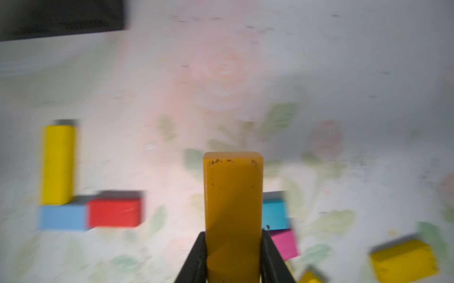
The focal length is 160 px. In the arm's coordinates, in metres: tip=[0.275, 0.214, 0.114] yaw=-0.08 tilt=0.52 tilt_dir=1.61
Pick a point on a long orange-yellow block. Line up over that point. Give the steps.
Long orange-yellow block: pixel (233, 196)
Spot straight below the gripper: (229, 235)
Gap right in the image ~ 0.004 m
Gap up in the image ~ 0.026 m
Image right, in the arm's axes = (cos(yaw), sin(yaw)) = (cos(-0.08), sin(-0.08)) = (0.997, -0.080)
Image up, in the arm's axes = (-sin(yaw), cos(yaw)) = (0.080, 0.997)
Move = gap right * image right + gap up * image up = 0.004 * (0.997, -0.080) + 0.026 * (0.080, 0.997) = (0.006, 0.026) m
New position = tip + move = (0.275, 0.214) + (0.006, 0.026) = (0.281, 0.240) m
Distance to move = sqrt(0.006**2 + 0.026**2) = 0.027 m
Lined up to begin with (within 0.02 m)? 0.027 >= 0.02, so no
